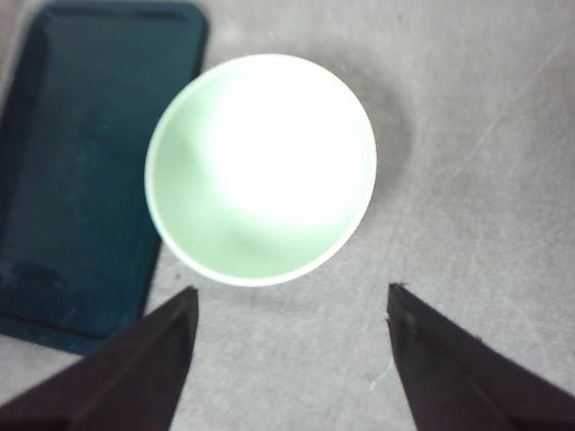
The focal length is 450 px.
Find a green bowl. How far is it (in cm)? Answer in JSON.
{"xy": [261, 159], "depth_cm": 31.6}
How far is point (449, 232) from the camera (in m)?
0.279
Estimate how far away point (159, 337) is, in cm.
9.4
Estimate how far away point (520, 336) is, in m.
0.259
